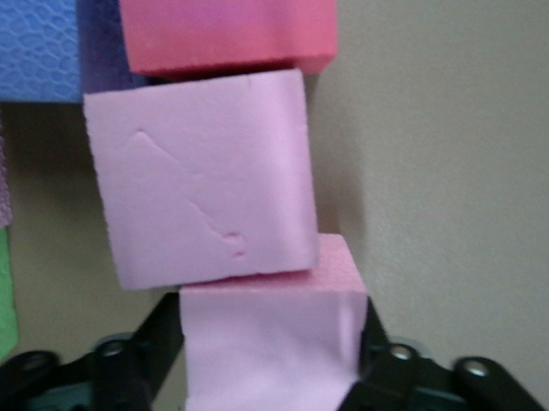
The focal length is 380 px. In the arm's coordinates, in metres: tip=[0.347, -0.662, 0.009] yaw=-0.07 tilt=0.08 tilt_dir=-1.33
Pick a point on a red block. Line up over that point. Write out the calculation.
Red block: at (220, 1)
Where the gripper would land: (267, 323)
Gap right in the picture ≈ -0.008 m
Gap up in the picture ≈ 0.119 m
Picture right, in the arm's axes = (cos(yaw), sin(yaw)) = (cos(-0.07), sin(-0.07)) = (0.998, -0.070)
Picture up, in the arm's axes = (-sin(yaw), cos(yaw)) = (0.070, 0.998)
Move = gap right × picture right + gap up × picture up = -0.008 × (0.998, -0.070) + 0.119 × (0.070, 0.998) = (0.000, 0.119) m
Goal = tip + move = (0.347, -0.662) + (0.000, 0.119) = (0.347, -0.543) m
Length of the move = √(0.000² + 0.119²) = 0.119 m
Lined up to begin with (within 0.02 m)? 0.119 ≥ 0.02, so no
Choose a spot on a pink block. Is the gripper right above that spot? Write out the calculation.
Pink block: at (269, 342)
Where the gripper would land: (267, 323)
Gap right in the picture ≈ 0.002 m
Gap up in the picture ≈ 0.013 m, ignoring height (the point only appears below the landing spot because of the viewpoint)
Picture right, in the arm's axes = (cos(yaw), sin(yaw)) = (cos(-0.07), sin(-0.07)) = (0.998, -0.070)
Picture up, in the arm's axes = (-sin(yaw), cos(yaw)) = (0.070, 0.998)
Move = gap right × picture right + gap up × picture up = 0.002 × (0.998, -0.070) + 0.013 × (0.070, 0.998) = (0.003, 0.013) m
Goal = tip + move = (0.347, -0.662) + (0.003, 0.013) = (0.350, -0.649) m
Length of the move = √(0.003² + 0.013²) = 0.013 m
Lined up (within 0.02 m)? 0.013 < 0.02, so yes
